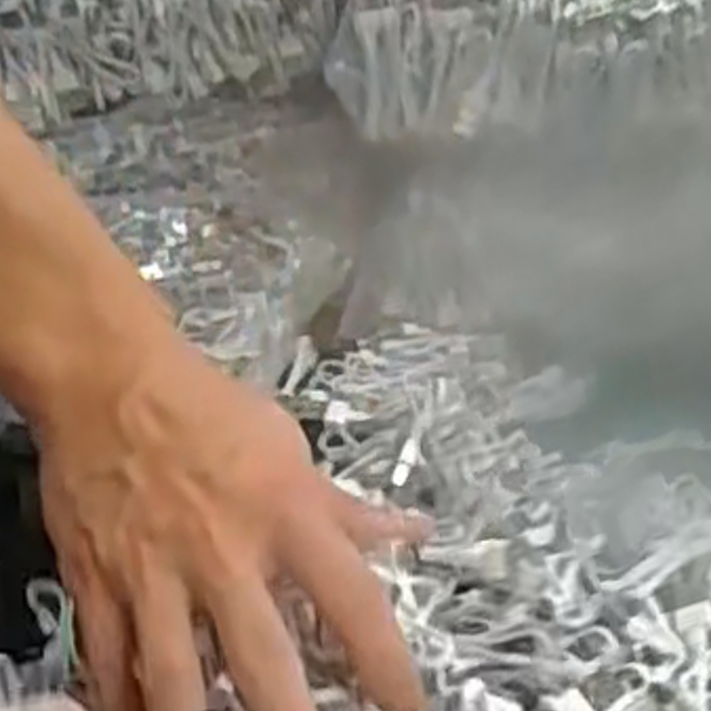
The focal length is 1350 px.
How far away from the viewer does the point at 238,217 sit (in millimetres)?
654

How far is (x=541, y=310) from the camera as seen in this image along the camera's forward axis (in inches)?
26.17

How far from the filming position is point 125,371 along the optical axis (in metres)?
0.43

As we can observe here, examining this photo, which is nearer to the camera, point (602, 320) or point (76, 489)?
point (76, 489)

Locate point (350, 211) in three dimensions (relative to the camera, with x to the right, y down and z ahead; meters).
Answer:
(-0.002, -0.073, 0.684)

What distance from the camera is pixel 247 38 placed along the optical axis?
0.74 meters

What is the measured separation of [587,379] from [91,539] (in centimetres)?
30.0

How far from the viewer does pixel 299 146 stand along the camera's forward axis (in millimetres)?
717

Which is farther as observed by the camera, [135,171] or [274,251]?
[135,171]

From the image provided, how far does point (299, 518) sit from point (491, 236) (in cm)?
29.8

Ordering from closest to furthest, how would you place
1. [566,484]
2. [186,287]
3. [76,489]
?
1. [76,489]
2. [566,484]
3. [186,287]

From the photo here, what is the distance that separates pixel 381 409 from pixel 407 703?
0.24 m

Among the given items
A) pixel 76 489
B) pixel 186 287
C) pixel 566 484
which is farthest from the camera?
pixel 186 287

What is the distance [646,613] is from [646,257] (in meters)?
0.22

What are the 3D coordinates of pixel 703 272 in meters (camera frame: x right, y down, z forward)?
(0.169, -0.040, 0.648)

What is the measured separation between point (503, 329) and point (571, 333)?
1.34 inches

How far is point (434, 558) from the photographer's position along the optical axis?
495 millimetres

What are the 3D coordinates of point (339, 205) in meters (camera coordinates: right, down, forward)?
(-0.008, -0.076, 0.685)

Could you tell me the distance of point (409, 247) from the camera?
26.86 inches

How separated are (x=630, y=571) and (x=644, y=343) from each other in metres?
0.17

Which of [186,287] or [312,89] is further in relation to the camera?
[312,89]

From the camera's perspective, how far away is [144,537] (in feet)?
1.36

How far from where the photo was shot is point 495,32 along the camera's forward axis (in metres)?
0.65
